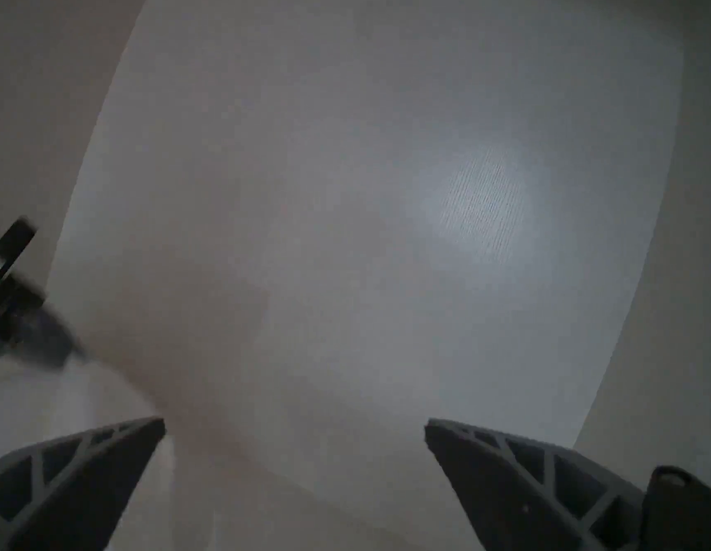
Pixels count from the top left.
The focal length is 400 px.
**depth from camera for point x=565, y=142
a: 21.2 in
b: 32.5 in
c: 49.7 in**
a

**From the camera's point of view, is point x=335, y=5 more than 15 in away?
a: No
b: Yes**
b

**Which object has the greater depth, point x=518, y=242 or point x=98, y=261?
a: point x=518, y=242
b: point x=98, y=261**
b

**Check: point x=629, y=245 nearer than 10 in to camera?
a: No
b: Yes**
a

**i need the depth for point x=602, y=374
a: 27.7 in
b: 19.7 in**
b

**what is distance of point x=413, y=536 to the camera
a: 20.7 in
b: 9.5 in**
a

